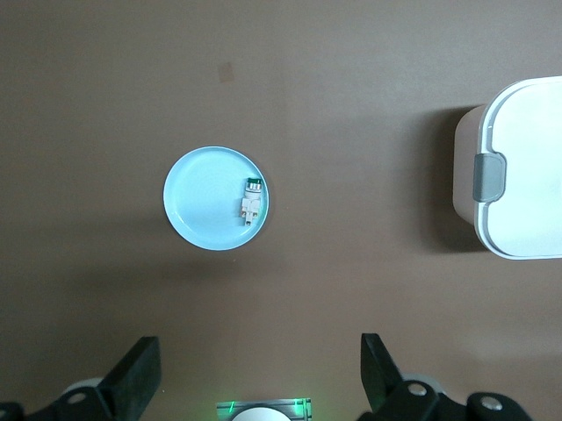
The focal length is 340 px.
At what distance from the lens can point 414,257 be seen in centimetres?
62.8

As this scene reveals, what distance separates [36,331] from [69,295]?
11.4 cm

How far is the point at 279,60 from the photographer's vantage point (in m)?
0.56

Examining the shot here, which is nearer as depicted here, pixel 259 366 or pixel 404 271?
pixel 404 271

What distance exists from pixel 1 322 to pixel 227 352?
457mm

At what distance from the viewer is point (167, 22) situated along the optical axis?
1.800 ft

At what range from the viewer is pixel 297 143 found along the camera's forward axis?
587mm

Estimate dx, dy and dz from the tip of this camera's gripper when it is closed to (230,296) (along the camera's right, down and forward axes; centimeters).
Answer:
(-9.2, 9.5, 48.8)

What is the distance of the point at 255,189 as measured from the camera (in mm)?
578

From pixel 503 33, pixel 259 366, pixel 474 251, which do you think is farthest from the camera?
pixel 259 366

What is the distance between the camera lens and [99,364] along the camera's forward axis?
69.3 centimetres

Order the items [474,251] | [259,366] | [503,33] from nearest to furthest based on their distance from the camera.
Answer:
[503,33] < [474,251] < [259,366]

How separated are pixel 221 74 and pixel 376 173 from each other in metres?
0.31

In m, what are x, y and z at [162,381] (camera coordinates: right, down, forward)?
(-0.250, 0.346, 0.699)

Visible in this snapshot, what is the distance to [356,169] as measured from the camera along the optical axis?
59.5 cm

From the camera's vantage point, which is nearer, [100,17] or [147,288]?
[100,17]

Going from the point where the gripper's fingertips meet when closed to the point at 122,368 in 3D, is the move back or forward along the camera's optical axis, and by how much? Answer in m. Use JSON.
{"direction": "back", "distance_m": 0.044}

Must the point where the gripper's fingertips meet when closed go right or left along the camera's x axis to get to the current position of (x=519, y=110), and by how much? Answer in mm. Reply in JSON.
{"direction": "right", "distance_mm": 305}

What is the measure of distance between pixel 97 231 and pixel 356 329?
0.53 metres

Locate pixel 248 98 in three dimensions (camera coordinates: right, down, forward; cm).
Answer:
(-5.9, -19.5, 57.2)

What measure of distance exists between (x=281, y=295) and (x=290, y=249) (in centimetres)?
9.3

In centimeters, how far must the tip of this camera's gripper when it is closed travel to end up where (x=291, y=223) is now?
45.7

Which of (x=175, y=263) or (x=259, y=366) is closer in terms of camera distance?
(x=175, y=263)

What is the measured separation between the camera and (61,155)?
23.63 inches

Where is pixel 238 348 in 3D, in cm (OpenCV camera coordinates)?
(-9.1, 26.9, 67.7)

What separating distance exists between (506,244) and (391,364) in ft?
1.41

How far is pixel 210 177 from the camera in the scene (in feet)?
1.97
